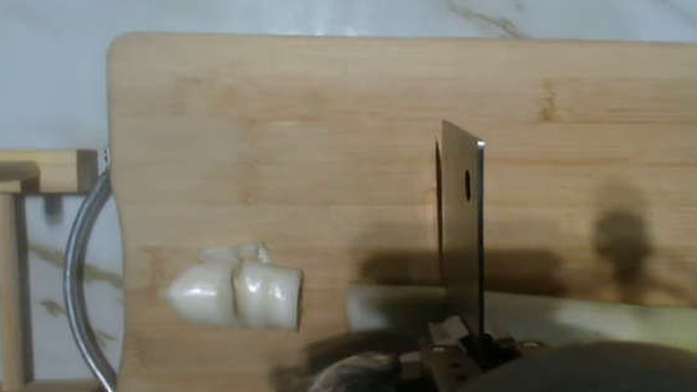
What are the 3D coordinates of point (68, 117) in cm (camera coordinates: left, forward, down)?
(13.7, 28.4, -3.8)

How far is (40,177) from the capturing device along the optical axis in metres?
0.265

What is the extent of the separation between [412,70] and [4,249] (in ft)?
0.694

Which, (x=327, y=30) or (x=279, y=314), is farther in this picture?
(x=327, y=30)

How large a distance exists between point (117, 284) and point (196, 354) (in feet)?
0.181

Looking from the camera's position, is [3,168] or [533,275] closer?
[3,168]

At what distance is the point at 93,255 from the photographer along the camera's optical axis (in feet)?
0.939

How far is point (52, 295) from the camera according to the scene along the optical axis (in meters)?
0.287

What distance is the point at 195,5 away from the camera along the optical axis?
283 mm

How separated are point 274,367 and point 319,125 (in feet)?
0.388

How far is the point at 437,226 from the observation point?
271 mm

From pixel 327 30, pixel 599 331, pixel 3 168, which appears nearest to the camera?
pixel 3 168

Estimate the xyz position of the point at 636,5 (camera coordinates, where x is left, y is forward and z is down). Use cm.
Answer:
(-14.6, 28.7, -9.6)

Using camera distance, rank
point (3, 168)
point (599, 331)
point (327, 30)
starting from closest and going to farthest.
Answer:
1. point (3, 168)
2. point (599, 331)
3. point (327, 30)

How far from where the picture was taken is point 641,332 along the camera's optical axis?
10.52 inches

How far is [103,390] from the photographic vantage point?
0.281m

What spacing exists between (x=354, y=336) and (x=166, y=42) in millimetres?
163

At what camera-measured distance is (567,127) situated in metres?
0.269

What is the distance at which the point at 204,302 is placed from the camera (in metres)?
0.252

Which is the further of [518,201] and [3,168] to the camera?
[518,201]

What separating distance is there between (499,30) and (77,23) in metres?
0.207

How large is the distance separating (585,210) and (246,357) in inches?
7.01

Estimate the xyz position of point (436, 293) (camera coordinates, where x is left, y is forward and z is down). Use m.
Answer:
(-0.042, 0.272, 0.047)
